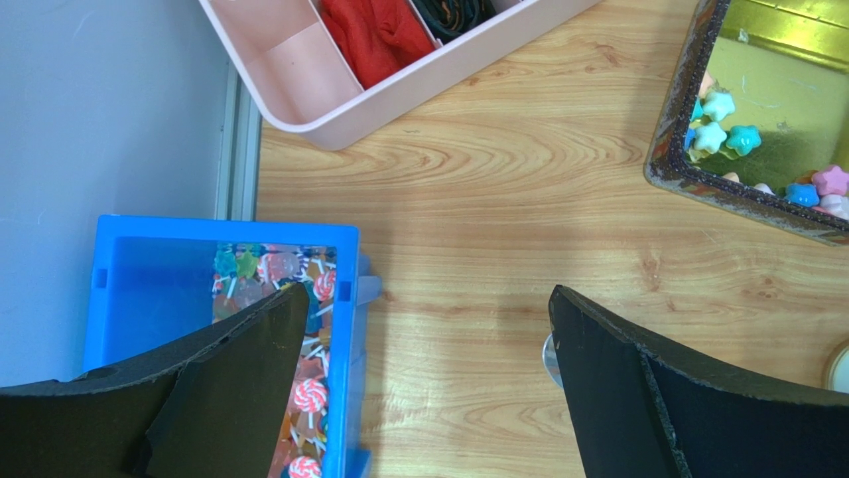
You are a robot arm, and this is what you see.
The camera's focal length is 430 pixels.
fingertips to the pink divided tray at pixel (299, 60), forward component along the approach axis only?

10.7in

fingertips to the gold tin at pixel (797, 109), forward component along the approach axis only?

8.9in

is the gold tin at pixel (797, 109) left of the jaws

no

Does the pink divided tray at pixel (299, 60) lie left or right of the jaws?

left

